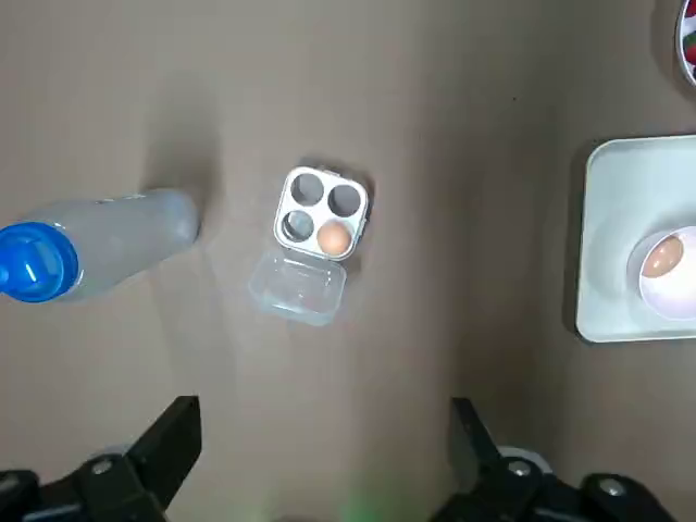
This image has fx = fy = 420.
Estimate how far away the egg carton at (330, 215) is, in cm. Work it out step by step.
Physical size ≈ 10.9 cm
Edge pixels: (280, 201), (365, 226)
Apparent size = √((365 − 280)² + (226 − 201)²) = 89 px
Distance from the camera = focal length × physical size ÷ apparent size = 420 × 10.9 ÷ 89 = 51.4 cm
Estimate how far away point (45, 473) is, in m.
0.649
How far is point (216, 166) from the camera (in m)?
0.541
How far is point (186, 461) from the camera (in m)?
0.127
